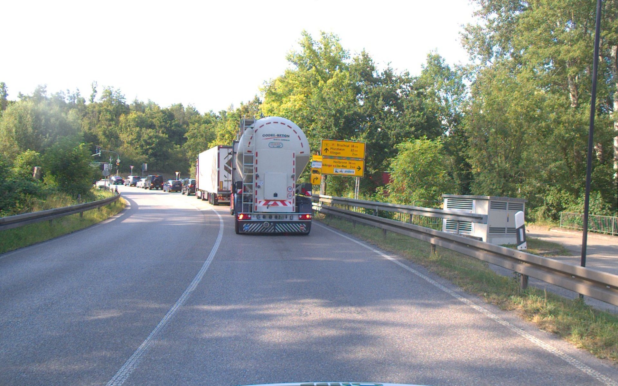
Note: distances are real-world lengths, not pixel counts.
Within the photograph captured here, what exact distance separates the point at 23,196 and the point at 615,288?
27799mm

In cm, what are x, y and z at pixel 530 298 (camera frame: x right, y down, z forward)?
(300, 143, 719)

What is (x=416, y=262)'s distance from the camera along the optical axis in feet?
36.4

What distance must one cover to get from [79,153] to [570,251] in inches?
1013

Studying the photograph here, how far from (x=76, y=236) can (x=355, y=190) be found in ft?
78.2

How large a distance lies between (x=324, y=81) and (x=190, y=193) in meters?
20.8

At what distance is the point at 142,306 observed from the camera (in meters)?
6.80

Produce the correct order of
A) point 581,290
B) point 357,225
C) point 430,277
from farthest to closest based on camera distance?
point 357,225, point 430,277, point 581,290

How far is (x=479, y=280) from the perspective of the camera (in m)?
8.65

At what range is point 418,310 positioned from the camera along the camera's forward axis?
22.0 ft

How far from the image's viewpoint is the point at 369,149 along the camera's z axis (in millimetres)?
37296

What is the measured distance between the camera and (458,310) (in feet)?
22.4

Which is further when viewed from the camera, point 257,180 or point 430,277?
point 257,180

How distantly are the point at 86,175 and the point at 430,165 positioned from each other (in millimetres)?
19842

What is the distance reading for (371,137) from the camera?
37.4m

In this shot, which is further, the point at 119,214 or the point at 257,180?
the point at 119,214

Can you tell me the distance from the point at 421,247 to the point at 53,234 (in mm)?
11186

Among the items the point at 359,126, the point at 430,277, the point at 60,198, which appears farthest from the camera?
the point at 359,126

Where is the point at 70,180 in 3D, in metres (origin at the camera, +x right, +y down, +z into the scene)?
(-14.16, -0.52, 30.22)

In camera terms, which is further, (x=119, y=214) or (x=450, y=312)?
(x=119, y=214)

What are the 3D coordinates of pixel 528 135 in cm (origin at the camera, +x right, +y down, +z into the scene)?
(965, -234, 2338)

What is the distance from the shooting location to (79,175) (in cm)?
3072

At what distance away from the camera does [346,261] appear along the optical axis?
37.1 feet
